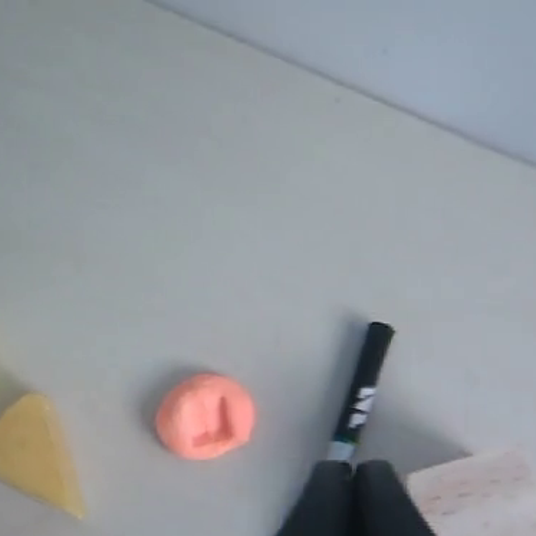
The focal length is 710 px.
Tell me the distance from the viewpoint to the pen. In inches, please. Tell me briefly.
16.2 inches.
Where in the image can you see a desk?
[107, 173]
